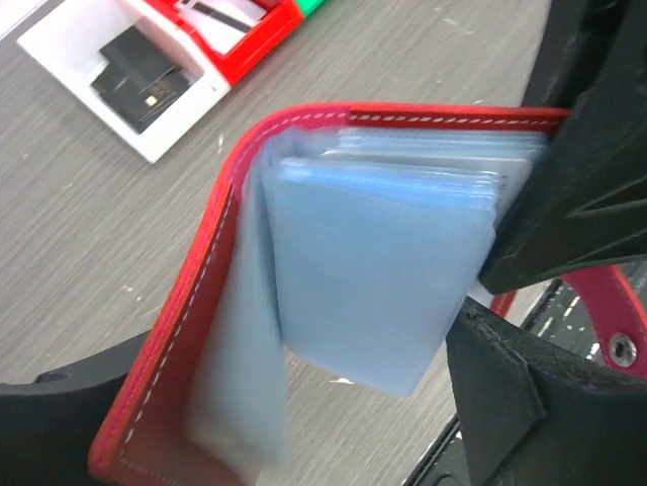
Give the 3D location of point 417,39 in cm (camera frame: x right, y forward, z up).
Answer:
(11.2, 51.6, 24.3)

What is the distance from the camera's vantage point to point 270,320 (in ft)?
0.42

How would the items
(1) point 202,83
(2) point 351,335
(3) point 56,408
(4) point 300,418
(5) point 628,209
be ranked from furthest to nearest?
(1) point 202,83
(4) point 300,418
(2) point 351,335
(5) point 628,209
(3) point 56,408

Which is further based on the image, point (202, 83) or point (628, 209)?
point (202, 83)

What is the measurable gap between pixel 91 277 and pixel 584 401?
0.50m

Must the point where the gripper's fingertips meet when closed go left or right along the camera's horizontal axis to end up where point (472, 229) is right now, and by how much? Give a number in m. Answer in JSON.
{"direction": "right", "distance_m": 0.030}

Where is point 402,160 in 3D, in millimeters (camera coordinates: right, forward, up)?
(20, 108, 21)

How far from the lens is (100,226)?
1.609ft

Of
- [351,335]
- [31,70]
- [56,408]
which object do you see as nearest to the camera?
[56,408]

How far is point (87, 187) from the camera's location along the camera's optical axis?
505 millimetres

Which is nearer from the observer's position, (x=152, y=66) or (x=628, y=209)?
(x=628, y=209)

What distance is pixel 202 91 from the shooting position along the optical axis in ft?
1.57

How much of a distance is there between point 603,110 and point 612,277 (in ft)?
0.19

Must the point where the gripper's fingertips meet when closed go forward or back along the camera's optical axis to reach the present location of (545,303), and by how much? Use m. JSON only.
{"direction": "forward", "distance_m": 0.270}

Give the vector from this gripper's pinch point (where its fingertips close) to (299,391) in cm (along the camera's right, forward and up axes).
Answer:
(-2.9, 27.2, -12.4)

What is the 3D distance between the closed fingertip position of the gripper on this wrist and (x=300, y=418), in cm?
30.5

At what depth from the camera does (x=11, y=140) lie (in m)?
0.53

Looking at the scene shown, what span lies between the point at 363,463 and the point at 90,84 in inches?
20.25

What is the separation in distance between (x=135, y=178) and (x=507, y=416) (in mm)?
495

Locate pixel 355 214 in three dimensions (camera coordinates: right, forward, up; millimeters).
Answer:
(8, 108, 7)

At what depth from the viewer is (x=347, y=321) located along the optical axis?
129 mm

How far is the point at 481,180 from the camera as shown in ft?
0.35

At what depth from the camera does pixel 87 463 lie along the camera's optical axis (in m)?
0.06

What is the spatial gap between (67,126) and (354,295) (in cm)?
53.5

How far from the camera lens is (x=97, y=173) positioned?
0.51m

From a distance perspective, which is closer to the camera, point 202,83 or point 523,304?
point 523,304

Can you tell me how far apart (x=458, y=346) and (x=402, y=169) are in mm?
55
